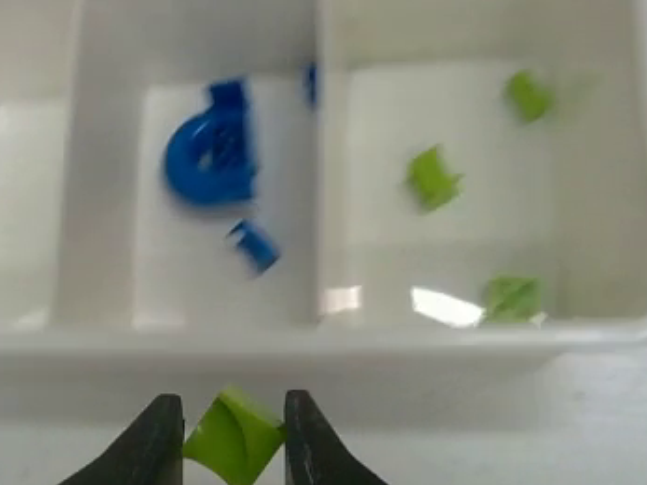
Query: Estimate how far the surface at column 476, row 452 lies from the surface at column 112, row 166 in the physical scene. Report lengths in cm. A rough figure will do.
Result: around 17 cm
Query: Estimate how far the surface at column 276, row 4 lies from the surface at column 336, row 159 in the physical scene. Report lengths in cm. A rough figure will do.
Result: around 6 cm
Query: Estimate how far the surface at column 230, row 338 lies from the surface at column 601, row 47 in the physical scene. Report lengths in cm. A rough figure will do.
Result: around 14 cm
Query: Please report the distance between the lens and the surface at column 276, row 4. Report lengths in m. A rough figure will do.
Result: around 0.27 m
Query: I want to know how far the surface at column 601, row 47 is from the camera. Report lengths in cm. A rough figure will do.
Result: around 23 cm
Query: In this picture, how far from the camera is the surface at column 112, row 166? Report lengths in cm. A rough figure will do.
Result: around 28 cm
